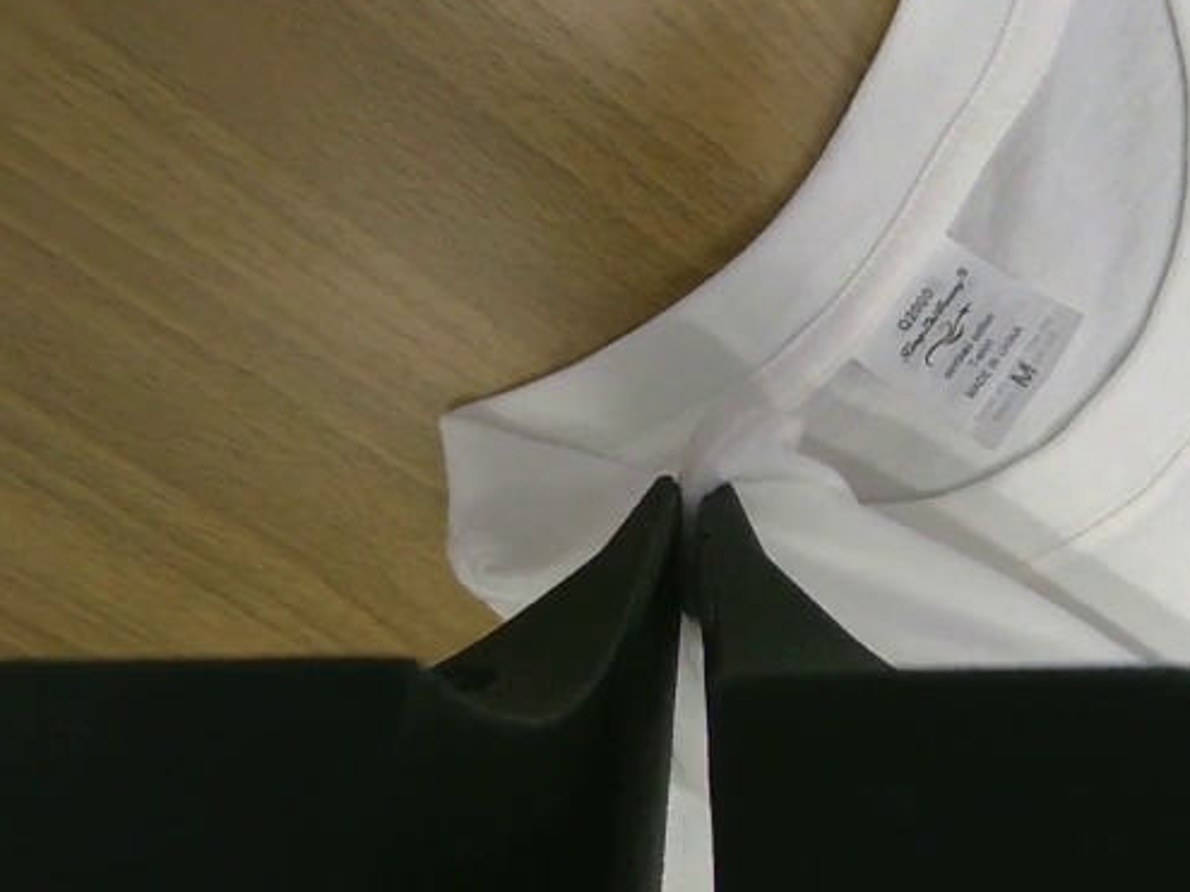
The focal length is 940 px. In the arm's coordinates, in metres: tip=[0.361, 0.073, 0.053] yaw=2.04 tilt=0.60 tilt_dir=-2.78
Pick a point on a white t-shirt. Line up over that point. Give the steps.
White t-shirt: at (1099, 359)
Where the gripper would land: (683, 432)
Offset right in the picture: about 0.081 m
Offset up in the picture: about 0.013 m
Picture right, in the arm's axes = (cos(yaw), sin(yaw)) = (cos(2.04), sin(2.04)) = (-0.452, 0.892)
Picture up, in the arm's axes = (-sin(yaw), cos(yaw)) = (-0.892, -0.452)
Move = offset right * picture right + offset up * picture up = 0.081 * (-0.452, 0.892) + 0.013 * (-0.892, -0.452) = (-0.048, 0.066) m
New position = tip + move = (0.361, 0.073) + (-0.048, 0.066) = (0.313, 0.139) m
Length of the move = sqrt((-0.048)^2 + 0.066^2) = 0.082 m
Lined up to begin with (within 0.02 m)? 0.082 >= 0.02, so no
